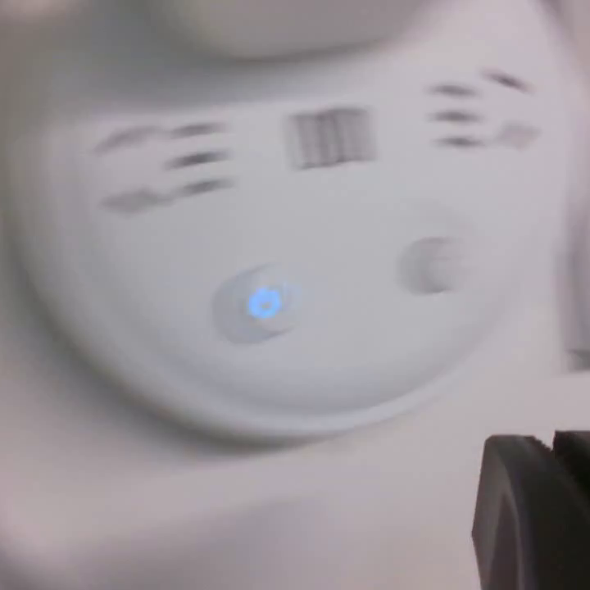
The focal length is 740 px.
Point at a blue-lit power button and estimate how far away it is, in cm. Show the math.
Position in the image: (260, 296)
Edges: (214, 319), (301, 291)
Span in pixels = sqrt((301 - 214)^2 + (319 - 291)^2) = 91 px
Real span: about 2.2 cm
Depth = focal length * real span / span in pixels = 740 * 2.2 / 91 = 17.9 cm
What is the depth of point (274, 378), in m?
0.175
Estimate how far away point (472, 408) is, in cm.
22.1
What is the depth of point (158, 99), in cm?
17.2
